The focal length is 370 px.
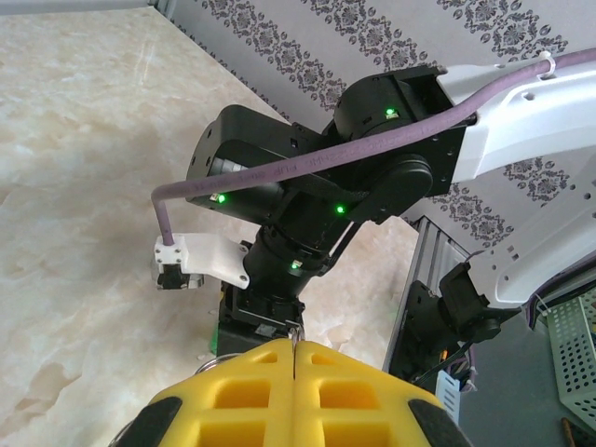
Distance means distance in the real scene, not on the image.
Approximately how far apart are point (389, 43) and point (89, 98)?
0.504 meters

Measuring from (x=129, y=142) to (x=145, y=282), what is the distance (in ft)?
0.687

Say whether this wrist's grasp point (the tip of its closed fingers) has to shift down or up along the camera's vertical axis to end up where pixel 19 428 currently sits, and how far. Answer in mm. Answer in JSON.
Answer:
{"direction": "down", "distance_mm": 113}

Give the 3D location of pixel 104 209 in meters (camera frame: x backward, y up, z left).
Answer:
(-0.405, 0.018, 0.208)

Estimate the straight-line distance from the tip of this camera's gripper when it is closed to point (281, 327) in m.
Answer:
0.200

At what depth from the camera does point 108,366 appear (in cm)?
31.6

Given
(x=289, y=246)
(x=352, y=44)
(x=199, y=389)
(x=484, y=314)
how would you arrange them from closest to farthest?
(x=199, y=389), (x=289, y=246), (x=484, y=314), (x=352, y=44)

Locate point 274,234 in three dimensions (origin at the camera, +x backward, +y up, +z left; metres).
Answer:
(-0.276, -0.006, 0.013)

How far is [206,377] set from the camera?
7.2cm

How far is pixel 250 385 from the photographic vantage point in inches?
2.85

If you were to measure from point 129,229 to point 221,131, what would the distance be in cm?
24.2

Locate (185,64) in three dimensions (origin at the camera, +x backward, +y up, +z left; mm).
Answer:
(-666, 296, 194)

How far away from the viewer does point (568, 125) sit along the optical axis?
0.224m

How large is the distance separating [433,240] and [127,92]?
618mm

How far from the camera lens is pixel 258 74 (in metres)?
0.790

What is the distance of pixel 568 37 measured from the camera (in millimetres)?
552

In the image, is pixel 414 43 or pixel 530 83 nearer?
pixel 530 83

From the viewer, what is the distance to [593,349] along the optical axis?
2.057 ft

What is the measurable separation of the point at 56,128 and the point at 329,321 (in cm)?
41.3

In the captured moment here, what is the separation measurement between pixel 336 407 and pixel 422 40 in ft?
2.292

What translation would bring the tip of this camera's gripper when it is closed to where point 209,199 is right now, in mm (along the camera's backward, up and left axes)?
(-133, 51, 52)

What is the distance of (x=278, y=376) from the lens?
0.072 meters

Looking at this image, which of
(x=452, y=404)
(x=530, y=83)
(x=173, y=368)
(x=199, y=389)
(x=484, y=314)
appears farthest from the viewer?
(x=452, y=404)

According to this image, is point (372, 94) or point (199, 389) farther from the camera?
point (372, 94)

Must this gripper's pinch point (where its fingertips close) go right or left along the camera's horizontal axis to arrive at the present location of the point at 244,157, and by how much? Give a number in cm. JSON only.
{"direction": "left", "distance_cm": 2.9}

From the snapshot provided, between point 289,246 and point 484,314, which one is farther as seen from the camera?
point 484,314

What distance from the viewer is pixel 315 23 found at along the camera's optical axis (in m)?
0.691
